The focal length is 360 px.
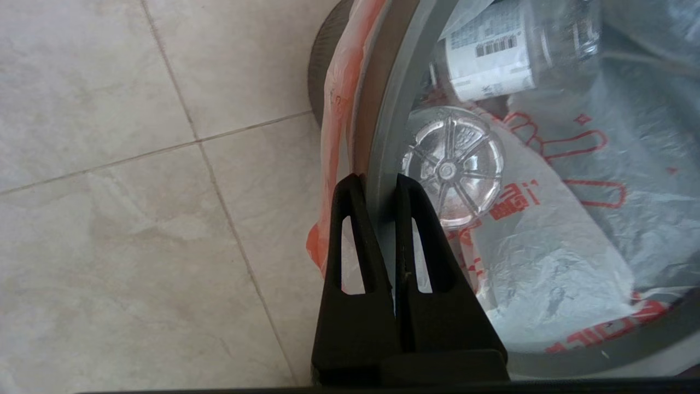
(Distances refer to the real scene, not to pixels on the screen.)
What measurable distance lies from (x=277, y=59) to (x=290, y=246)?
0.20 m

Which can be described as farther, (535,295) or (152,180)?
(152,180)

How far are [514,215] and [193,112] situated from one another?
291mm

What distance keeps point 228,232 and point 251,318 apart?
128 millimetres

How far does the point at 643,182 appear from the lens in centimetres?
18.1

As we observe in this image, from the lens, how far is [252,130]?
35.5cm

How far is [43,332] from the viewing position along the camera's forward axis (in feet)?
1.27

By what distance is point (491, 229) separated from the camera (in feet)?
0.58

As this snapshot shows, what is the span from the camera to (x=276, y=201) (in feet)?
1.28

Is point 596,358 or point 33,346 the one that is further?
point 33,346

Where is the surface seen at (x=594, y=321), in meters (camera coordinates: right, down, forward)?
(0.122, 0.061, 0.178)

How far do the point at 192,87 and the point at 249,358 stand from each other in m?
0.35

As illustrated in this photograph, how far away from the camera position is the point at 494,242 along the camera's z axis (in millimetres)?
176

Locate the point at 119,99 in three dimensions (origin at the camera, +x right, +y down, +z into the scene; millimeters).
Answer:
(-205, -89, 313)

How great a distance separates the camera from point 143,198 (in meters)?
0.35

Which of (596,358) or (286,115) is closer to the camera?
(596,358)

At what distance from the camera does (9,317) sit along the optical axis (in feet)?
1.21
